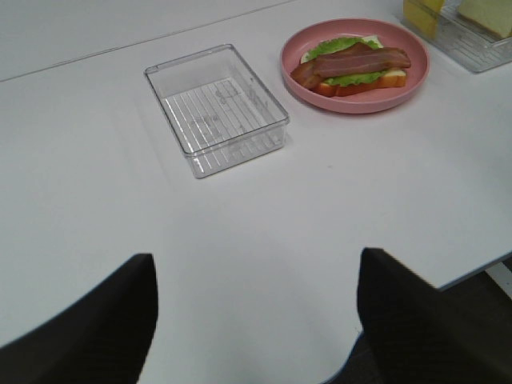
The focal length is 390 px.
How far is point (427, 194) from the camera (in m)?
0.441
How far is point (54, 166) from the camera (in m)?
0.502
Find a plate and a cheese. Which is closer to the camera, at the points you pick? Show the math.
Plate: pixel (376, 100), depth ≈ 54.2 cm
Cheese: pixel (491, 14), depth ≈ 61.7 cm
Compare the depths: 54.2 < 61.7
Answer: plate
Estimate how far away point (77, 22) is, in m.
0.745
